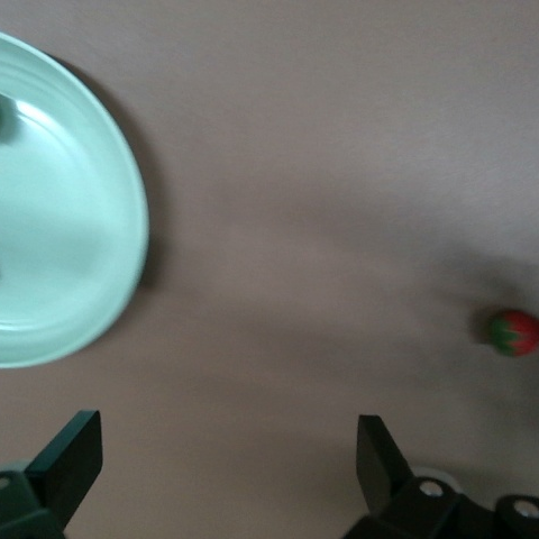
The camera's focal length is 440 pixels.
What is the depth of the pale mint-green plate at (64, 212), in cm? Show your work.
Real size ≈ 19.1 cm
Edge pixels: (21, 42), (21, 366)
Apparent size = 366 − 42 = 324 px
Distance from the camera = focal length × real size ÷ apparent size = 440 × 19.1 ÷ 324 = 25.9 cm
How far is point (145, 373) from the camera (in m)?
0.312
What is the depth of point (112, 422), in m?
0.323
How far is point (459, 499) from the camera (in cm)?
10.2
